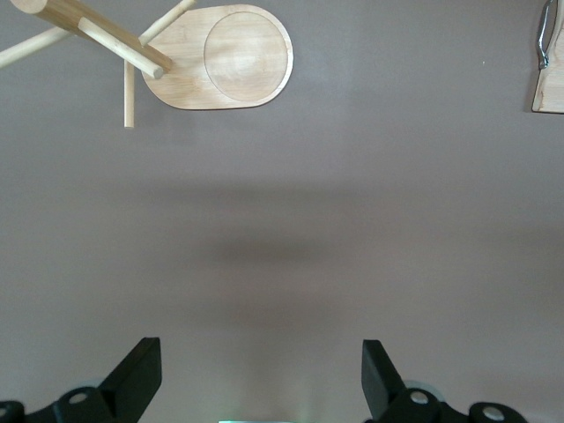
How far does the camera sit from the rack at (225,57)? The camera is 48.4 centimetres from the rack at (225,57).
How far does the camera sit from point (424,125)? The camera is 52.5 centimetres from point (424,125).
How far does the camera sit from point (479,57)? The camera is 50.1 centimetres from point (479,57).
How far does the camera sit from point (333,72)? The camera is 50.0 centimetres from point (333,72).
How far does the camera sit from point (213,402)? The camera is 65.4 centimetres from point (213,402).
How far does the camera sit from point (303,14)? The camera is 47.8 centimetres from point (303,14).
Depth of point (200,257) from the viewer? It's about 57.1 centimetres away.
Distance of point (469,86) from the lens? It's about 51.2 centimetres away.
